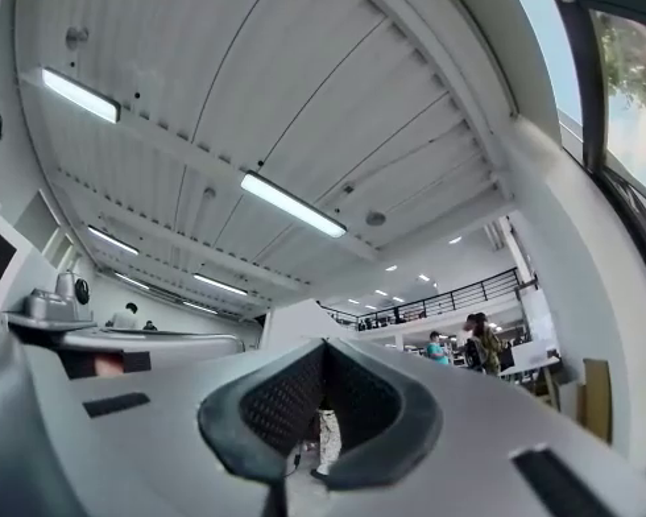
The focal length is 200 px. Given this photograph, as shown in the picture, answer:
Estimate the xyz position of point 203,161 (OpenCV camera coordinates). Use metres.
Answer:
(-1.243, -0.987, 1.762)

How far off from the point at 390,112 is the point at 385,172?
0.587m

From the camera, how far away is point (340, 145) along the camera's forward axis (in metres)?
1.596

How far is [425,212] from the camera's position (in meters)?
2.238

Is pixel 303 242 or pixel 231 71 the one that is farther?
pixel 303 242

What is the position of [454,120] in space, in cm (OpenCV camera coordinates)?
(108.9, -112.8, 125.8)

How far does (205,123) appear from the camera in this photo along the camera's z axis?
57.57 inches

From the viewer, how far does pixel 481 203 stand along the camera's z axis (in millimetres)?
1886

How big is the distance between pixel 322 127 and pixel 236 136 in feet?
2.654

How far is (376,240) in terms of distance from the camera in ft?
9.154

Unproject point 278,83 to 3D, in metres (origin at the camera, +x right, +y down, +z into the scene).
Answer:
(-0.341, -1.307, 1.180)

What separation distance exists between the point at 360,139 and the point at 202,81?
4.689 ft

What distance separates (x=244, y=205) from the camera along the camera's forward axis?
7.732 feet

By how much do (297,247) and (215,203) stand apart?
134.1cm

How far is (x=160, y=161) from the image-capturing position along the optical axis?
1.808 metres

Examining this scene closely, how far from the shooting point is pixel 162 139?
152.1cm

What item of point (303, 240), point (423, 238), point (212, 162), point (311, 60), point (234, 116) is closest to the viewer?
point (311, 60)

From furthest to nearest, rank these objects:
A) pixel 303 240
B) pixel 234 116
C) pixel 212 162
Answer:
pixel 303 240, pixel 212 162, pixel 234 116

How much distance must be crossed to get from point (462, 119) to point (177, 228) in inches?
158.40

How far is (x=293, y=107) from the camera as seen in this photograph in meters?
1.341

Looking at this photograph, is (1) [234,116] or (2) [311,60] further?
(1) [234,116]

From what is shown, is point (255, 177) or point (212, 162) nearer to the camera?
point (255, 177)

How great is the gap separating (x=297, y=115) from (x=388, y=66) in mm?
790
